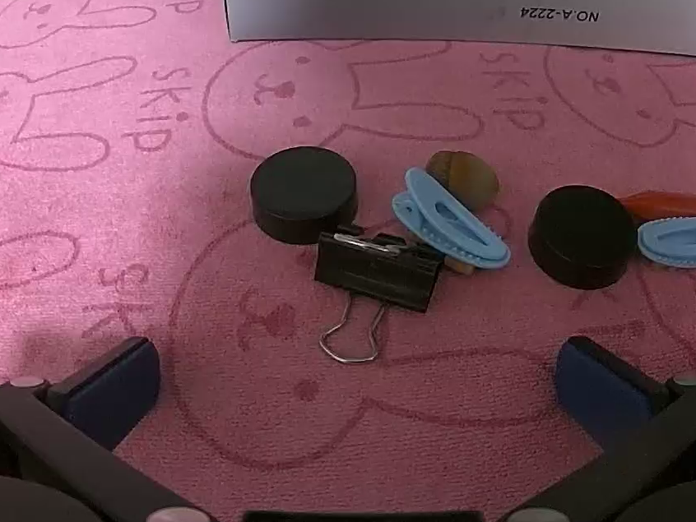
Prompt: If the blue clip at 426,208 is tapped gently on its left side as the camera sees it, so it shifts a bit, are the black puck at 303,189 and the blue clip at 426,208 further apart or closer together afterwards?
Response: further apart

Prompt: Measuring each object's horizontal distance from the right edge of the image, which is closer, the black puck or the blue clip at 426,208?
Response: the blue clip

